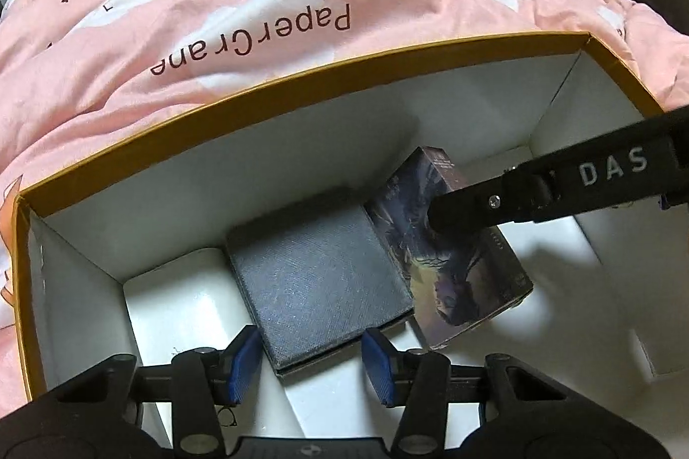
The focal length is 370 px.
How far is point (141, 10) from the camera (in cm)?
28.2
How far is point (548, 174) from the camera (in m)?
0.096
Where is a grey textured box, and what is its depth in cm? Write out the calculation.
Location: (318, 279)
Edges: (286, 207), (347, 343)
Apparent size = √((347 - 286)² + (343 - 207)²) = 149 px
Real size ≈ 7.4 cm
Distance = focal length · real size / apparent size = 370 · 7.4 / 149 = 18.4 cm
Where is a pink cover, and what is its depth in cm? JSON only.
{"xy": [152, 23], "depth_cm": 26.8}
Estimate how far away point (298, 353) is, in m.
0.161
